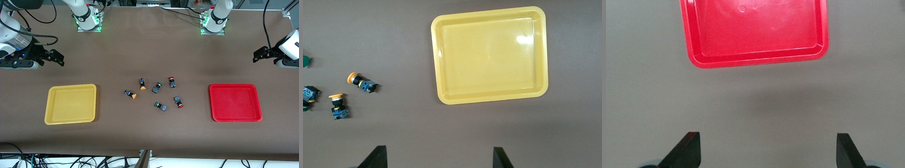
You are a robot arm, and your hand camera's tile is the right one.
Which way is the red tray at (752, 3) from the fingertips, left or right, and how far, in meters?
Left: 0.064 meters
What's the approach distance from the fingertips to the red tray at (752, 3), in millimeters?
About 400 millimeters
